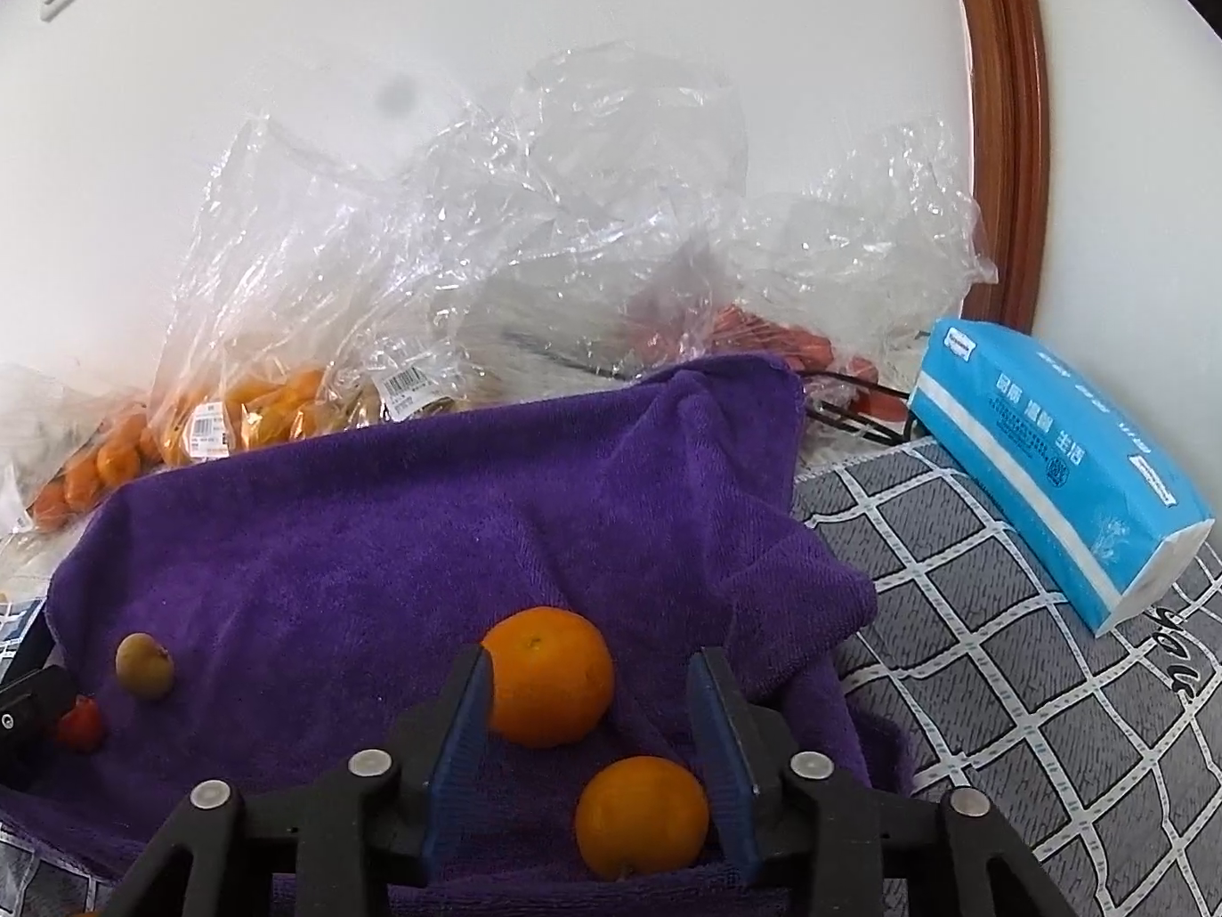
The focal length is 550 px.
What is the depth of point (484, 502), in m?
0.236
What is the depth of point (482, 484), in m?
0.246
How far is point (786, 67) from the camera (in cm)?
28.4
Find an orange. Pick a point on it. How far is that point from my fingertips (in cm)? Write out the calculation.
Where the fingertips would meet: pixel (594, 671), depth ≈ 12.9 cm
Orange: pixel (553, 671), depth ≈ 13.8 cm
Ahead = object depth − fingertip depth = 13.8 − 12.9 = 0.9 cm
Right of the fingertips ≈ -1.1 cm
Down from the fingertips ≈ 0.3 cm
Straight-line distance = √(ahead² + right² + down²) = √(0.9² + (-1.1)² + 0.3²) = 1.5 cm
